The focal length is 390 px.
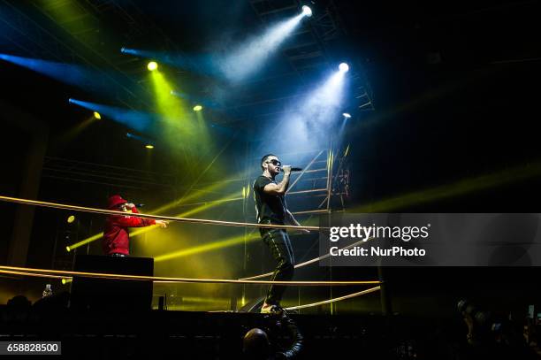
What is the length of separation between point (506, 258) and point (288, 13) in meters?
7.67

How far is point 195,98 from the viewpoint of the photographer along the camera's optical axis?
9.17 meters

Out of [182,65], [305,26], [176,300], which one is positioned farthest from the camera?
[176,300]

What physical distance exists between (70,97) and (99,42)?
94.9 inches

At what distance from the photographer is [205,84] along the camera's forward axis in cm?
878

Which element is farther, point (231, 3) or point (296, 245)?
point (296, 245)

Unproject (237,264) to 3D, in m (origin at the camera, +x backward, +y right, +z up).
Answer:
(-11.19, -0.94, -2.38)

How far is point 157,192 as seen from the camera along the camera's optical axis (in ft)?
38.8

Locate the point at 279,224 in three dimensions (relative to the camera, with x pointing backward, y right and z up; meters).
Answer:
(-4.16, 0.10, -0.47)

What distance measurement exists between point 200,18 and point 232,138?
3.47 m

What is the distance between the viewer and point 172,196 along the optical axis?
1184 cm

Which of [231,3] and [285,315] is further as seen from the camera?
[231,3]

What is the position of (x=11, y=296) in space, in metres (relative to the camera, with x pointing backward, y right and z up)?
(-9.11, -5.99, -2.70)

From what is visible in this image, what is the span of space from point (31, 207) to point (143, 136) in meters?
3.21

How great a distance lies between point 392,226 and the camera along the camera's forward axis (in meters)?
9.80

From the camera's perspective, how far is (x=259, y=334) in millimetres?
2293

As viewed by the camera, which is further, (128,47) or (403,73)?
(403,73)

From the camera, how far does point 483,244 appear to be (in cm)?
970

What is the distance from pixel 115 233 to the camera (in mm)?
5691

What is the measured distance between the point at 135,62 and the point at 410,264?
26.4ft

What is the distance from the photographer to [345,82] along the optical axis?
328 inches

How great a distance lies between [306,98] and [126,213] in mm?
6688

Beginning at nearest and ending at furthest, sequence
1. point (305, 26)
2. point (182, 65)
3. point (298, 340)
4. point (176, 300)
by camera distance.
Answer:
point (298, 340) → point (305, 26) → point (182, 65) → point (176, 300)
